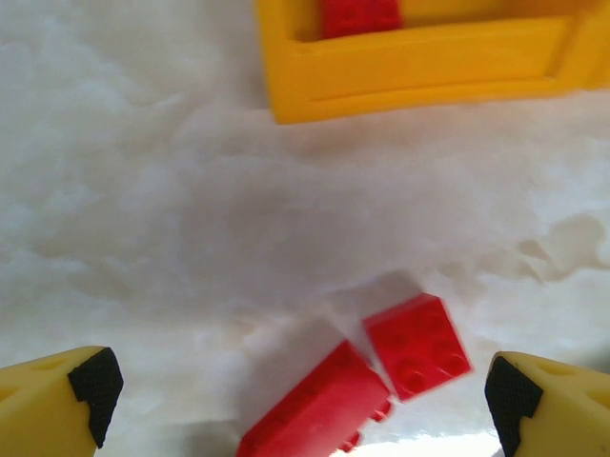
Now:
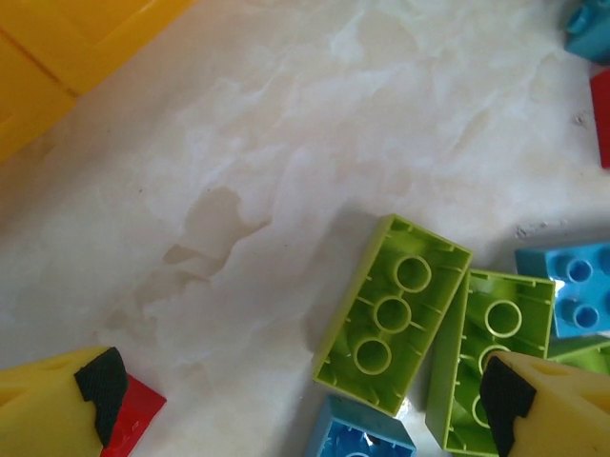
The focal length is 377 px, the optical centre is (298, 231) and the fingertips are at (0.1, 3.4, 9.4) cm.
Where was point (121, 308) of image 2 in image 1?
[462, 262]
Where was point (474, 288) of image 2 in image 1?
out of view
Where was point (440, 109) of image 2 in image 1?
out of view
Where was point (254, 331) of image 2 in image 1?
[556, 346]
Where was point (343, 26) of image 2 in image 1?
out of view
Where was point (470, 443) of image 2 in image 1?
out of view
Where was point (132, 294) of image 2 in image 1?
[478, 257]
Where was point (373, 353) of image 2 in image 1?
out of view
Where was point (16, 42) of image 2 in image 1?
out of view
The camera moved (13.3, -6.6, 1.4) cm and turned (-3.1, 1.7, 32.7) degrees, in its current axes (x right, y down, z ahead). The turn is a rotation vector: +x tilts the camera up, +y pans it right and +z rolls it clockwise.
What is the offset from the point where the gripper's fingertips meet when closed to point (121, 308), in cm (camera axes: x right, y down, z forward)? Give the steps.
In image 1: (462, 262)
Lens distortion: small
Without the rotation = (462, 262) rotated by (3.1, -1.7, -32.7) degrees = (435, 153)
Shift in x = 435 - 121 = 314 px
Pixels from centre = 435 - 298 = 137 px
Depth = (focal length × move right - pixels from centre × move ahead) / shift = (377 × 13.3 - 137 × 1.4) / 314 = (5014.1 - 191.8) / 314 = 4822.3 / 314 = 15.4 cm
Right of the camera = (x - centre x) × depth / focal length = (121 - 298) × 15.4 / 377 = -7.2 cm
Down from the camera = (y - centre y) × depth / focal length = (308 - 231) × 15.4 / 377 = 3.1 cm
From the fingertips = (right, down, depth) - fingertips = (-7.2, 3.1, 15.4) - (0.1, 3.4, 9.4) = (-7.3, -0.3, 6.0) cm
Between the fingers? no
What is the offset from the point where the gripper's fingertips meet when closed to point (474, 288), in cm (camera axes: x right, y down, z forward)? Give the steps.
In image 1: out of view, so can't triangulate
Depth by eye ≈ 14.2 cm
Right of the camera = (x - centre x) × depth / focal length = (474 - 298) × 14.2 / 377 = 6.6 cm
Down from the camera = (y - centre y) × depth / focal length = (288 - 231) × 14.2 / 377 = 2.1 cm
From the fingertips = (right, down, depth) - fingertips = (6.6, 2.1, 14.2) - (0.1, 3.4, 9.4) = (6.5, -1.3, 4.8) cm
Between the fingers? no
